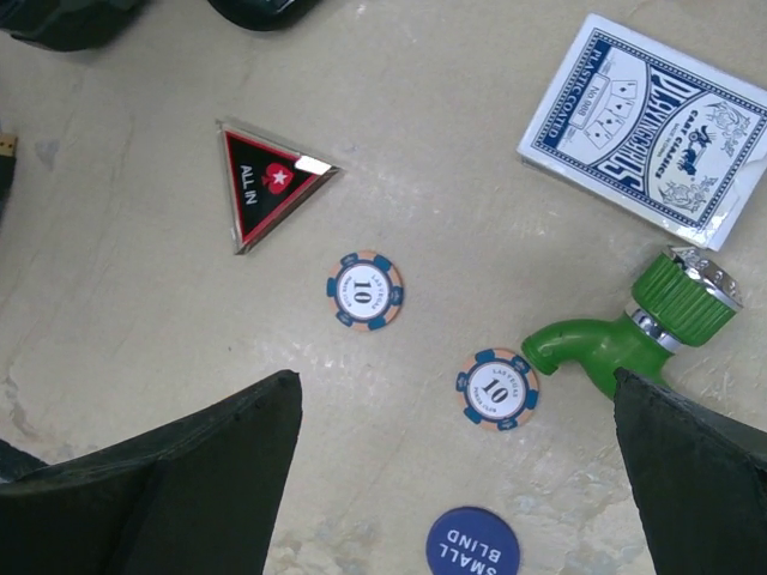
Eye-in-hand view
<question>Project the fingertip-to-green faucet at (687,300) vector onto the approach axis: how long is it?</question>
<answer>52 mm</answer>
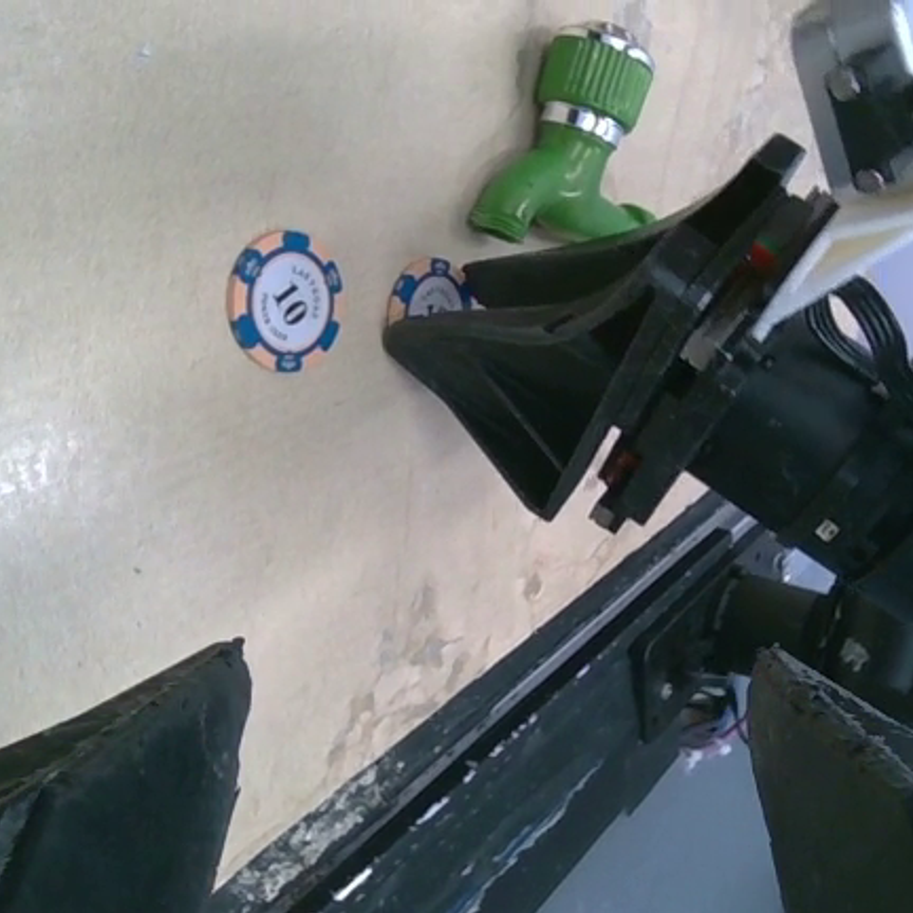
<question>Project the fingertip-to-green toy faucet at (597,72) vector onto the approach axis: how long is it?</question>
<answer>242 mm</answer>
